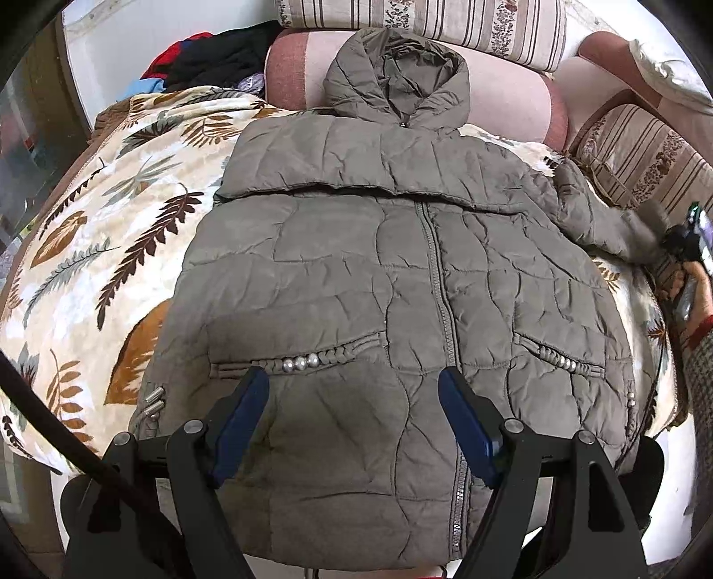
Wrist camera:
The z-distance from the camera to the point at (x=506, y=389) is 19cm.
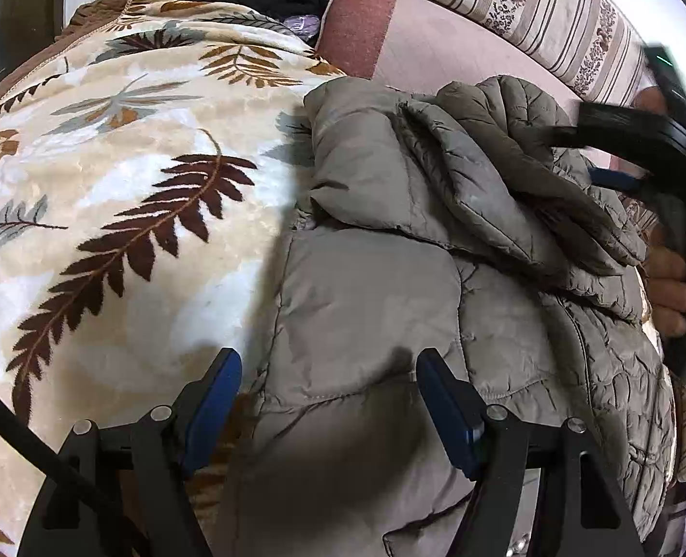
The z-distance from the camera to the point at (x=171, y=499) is 4cm.
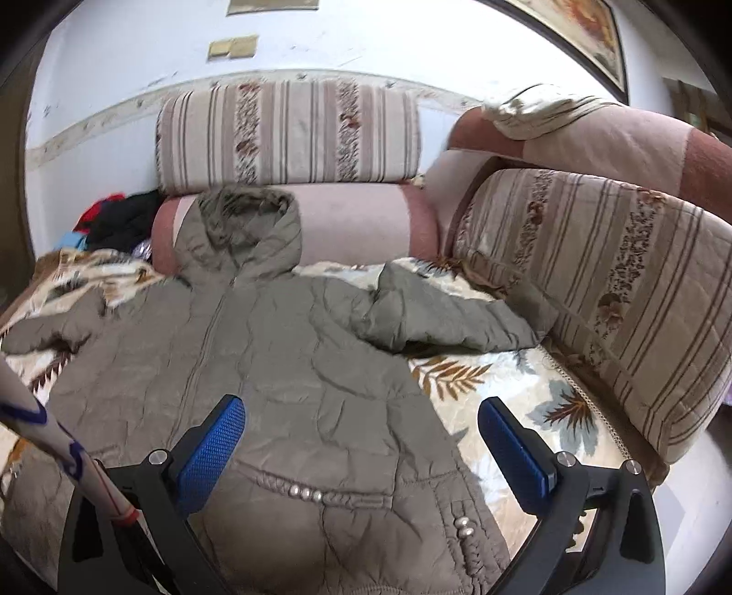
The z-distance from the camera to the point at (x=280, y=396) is 28cm.
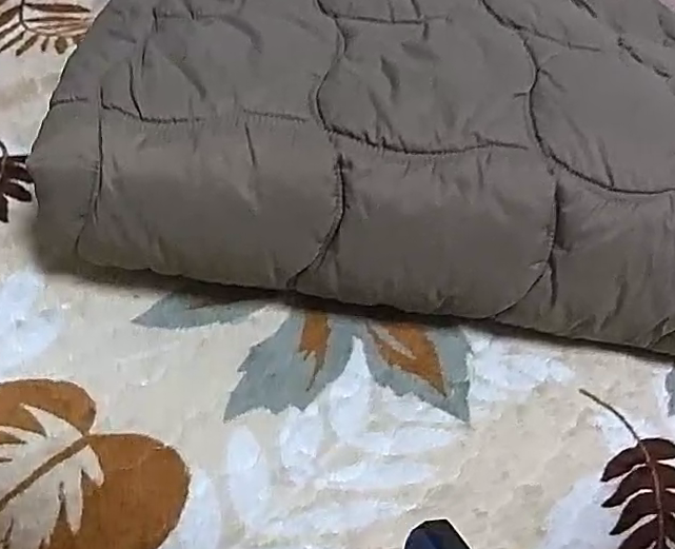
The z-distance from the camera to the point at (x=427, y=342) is 31cm.
